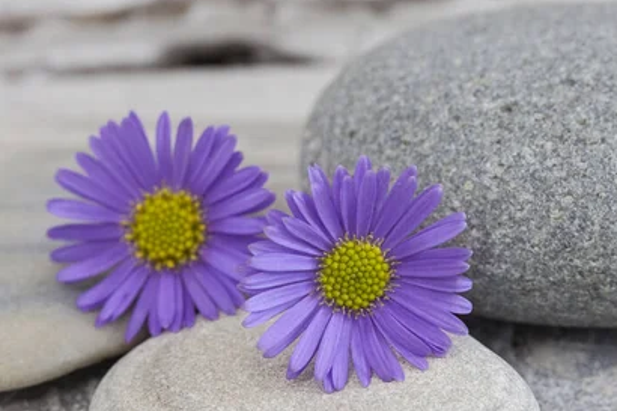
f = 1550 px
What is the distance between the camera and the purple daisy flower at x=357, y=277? From the look of it, the purple daisy flower at x=357, y=277 is 22.4 cm from the camera.
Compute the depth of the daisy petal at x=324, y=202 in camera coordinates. The depth of the daisy petal at x=324, y=202 is 22.2 cm.
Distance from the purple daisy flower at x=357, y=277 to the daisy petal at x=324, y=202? The distance of the daisy petal at x=324, y=202 from the purple daisy flower at x=357, y=277 is about 1.2 cm.
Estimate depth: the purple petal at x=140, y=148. From where the picture was taken, the purple petal at x=140, y=148 is about 24.9 cm away.
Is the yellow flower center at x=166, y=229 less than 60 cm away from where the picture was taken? Yes.
